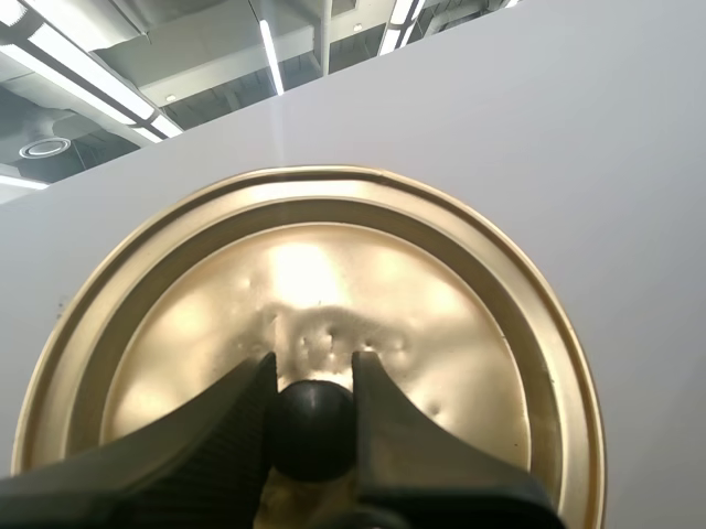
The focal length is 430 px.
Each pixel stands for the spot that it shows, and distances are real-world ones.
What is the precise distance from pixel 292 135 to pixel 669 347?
321 mm

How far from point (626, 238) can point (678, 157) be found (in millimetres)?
96

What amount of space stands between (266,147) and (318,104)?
63 mm

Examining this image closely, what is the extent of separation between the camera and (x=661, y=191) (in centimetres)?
33.5

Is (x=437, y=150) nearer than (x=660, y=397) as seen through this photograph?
No

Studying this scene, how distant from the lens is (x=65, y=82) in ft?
4.56

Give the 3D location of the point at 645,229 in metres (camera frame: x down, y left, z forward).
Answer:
(-0.022, -0.217, 0.321)

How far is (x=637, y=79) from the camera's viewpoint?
382 millimetres

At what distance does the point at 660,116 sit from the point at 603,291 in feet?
0.59

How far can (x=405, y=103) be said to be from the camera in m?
0.38

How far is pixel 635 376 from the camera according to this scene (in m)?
0.28

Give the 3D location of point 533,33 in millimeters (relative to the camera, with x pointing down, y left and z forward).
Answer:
(-215, -167, 408)

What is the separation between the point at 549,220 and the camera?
1.077 ft

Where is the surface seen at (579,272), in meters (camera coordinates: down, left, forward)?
(0.010, -0.160, 0.309)

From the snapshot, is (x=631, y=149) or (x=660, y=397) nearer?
(x=660, y=397)

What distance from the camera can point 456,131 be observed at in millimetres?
367

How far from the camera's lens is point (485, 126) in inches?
14.50

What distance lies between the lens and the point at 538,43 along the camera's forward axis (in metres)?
0.40

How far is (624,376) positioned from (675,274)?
0.09 m

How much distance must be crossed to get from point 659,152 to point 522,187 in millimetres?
121

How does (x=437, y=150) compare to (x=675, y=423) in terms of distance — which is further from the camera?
(x=437, y=150)
